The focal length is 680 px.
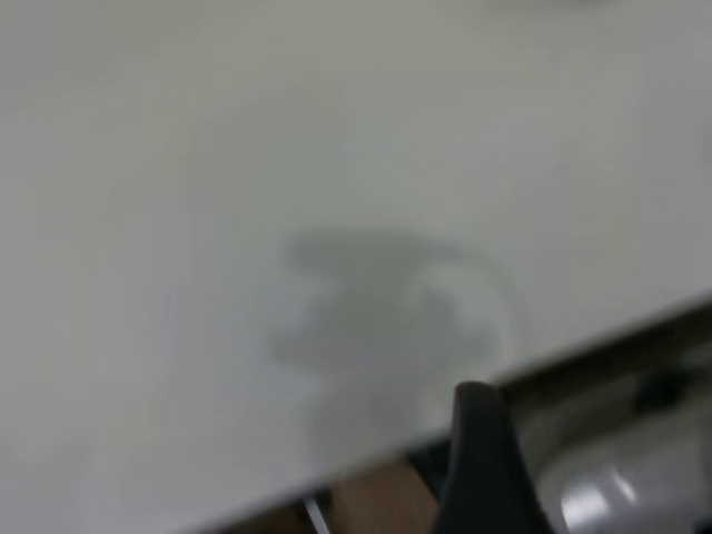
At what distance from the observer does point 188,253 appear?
519 mm

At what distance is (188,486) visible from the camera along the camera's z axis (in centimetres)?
52.9

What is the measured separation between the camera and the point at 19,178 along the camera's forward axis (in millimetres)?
523

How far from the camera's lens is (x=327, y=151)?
0.512 m

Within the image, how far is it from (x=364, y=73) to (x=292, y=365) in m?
0.226

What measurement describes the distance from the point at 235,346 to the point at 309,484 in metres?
0.121

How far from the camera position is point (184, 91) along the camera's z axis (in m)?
0.515

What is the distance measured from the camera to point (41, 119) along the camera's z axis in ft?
1.709

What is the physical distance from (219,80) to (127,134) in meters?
0.081

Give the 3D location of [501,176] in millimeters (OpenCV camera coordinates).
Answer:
(102, -73, 506)

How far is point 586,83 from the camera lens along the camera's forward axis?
500 millimetres

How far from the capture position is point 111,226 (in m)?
0.521

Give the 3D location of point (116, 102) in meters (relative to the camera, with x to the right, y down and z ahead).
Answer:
(-0.186, -0.130, 0.518)

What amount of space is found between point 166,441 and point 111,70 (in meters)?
0.285

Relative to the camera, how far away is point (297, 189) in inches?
20.22

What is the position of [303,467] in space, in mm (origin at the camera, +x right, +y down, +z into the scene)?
(-46, 148, 524)

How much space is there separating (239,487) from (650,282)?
345 mm

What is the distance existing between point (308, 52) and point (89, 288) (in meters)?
0.244
